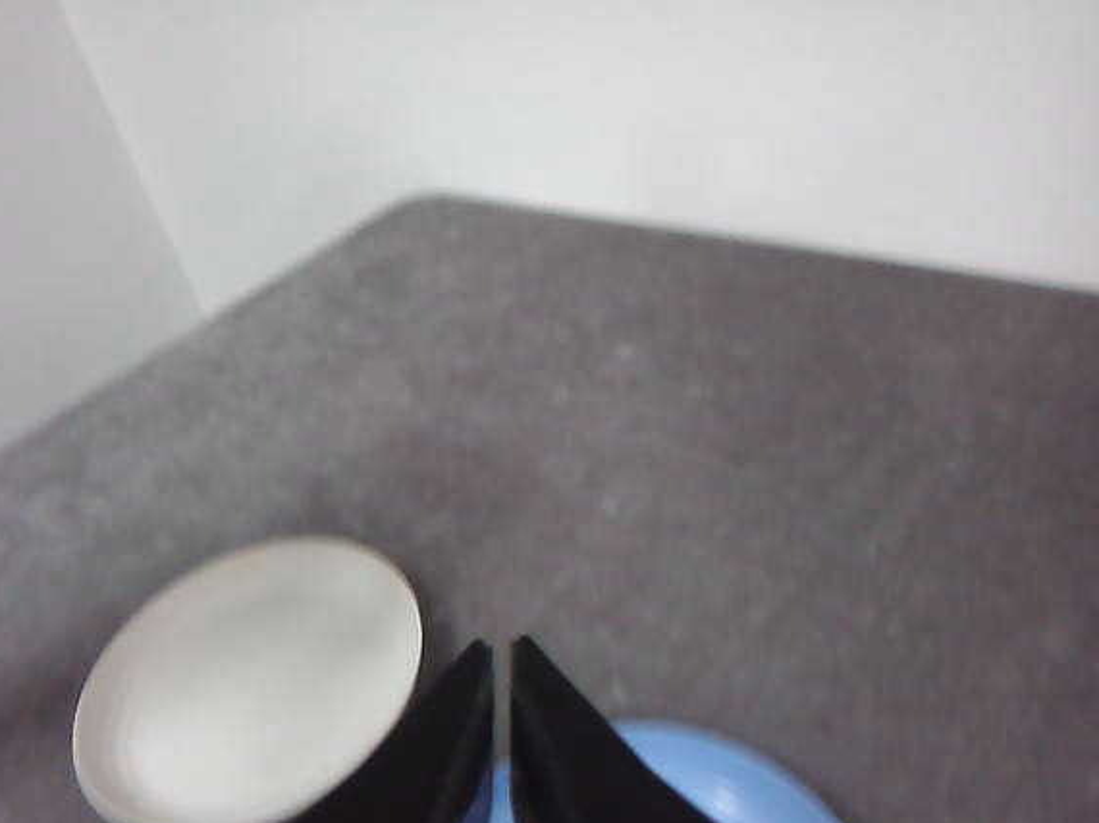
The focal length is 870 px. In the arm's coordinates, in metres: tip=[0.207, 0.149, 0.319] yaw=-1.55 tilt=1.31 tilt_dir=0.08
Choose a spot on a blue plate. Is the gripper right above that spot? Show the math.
Blue plate: at (754, 798)
Spot straight below the gripper: below the image
Gap right in the image ~ 0.053 m
Gap up in the image ~ 0.140 m
Image right, in the arm's axes = (cos(yaw), sin(yaw)) = (cos(-1.55), sin(-1.55)) = (0.021, -1.000)
Image up, in the arm's axes = (-sin(yaw), cos(yaw)) = (1.000, 0.021)
Move = gap right * image right + gap up * image up = 0.053 * (0.021, -1.000) + 0.140 * (1.000, 0.021) = (0.141, -0.050) m
Goal = tip + move = (0.207, 0.149) + (0.141, -0.050) = (0.348, 0.099) m
Distance to move = sqrt(0.141**2 + (-0.050)**2) = 0.150 m
Lined up (within 0.02 m)? 0.150 >= 0.02, so no
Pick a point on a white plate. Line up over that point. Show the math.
White plate: at (265, 673)
Spot straight below the gripper: below the image
Gap right in the image ~ -0.204 m
Gap up in the image ~ 0.255 m
Image right, in the arm's axes = (cos(yaw), sin(yaw)) = (cos(-1.55), sin(-1.55)) = (0.021, -1.000)
Image up, in the arm's axes = (-sin(yaw), cos(yaw)) = (1.000, 0.021)
Move = gap right * image right + gap up * image up = -0.204 * (0.021, -1.000) + 0.255 * (1.000, 0.021) = (0.251, 0.209) m
Goal = tip + move = (0.207, 0.149) + (0.251, 0.209) = (0.458, 0.358) m
Distance to move = sqrt(0.251**2 + 0.209**2) = 0.327 m
Lined up already (within 0.02 m)? 0.327 >= 0.02, so no
